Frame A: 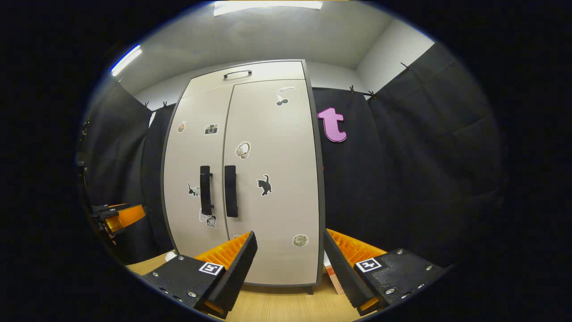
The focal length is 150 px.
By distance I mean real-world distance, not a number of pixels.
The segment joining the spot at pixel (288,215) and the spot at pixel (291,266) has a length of 7.6 inches.
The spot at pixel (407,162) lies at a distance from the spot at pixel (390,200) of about 11.5 inches.
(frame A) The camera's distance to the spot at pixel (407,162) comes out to 24.6 inches.
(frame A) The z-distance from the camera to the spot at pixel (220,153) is 14.4 inches.
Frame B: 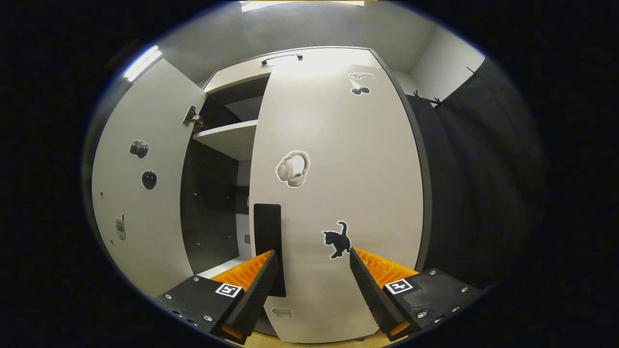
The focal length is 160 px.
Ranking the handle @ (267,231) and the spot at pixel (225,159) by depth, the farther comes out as the spot at pixel (225,159).
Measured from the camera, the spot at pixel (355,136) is 8.2 inches away.
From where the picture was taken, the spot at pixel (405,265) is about 6.4 inches away.
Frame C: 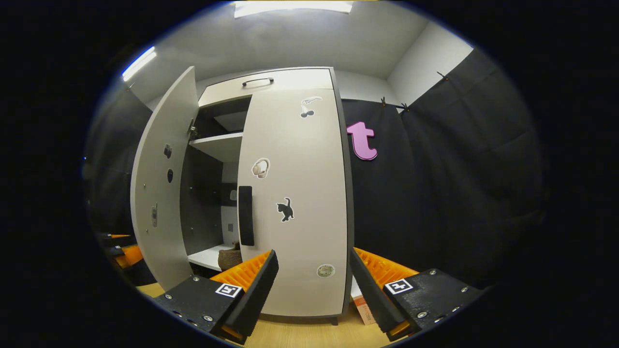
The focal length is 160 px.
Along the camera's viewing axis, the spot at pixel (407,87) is 46.2 inches out.
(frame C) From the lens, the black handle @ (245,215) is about 11.7 inches away.
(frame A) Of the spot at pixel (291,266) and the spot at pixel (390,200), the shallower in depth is the spot at pixel (291,266).
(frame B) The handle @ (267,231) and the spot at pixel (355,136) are 7.4 inches apart.
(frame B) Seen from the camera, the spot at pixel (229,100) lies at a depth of 14.9 inches.
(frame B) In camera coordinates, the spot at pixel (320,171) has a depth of 8.0 inches.
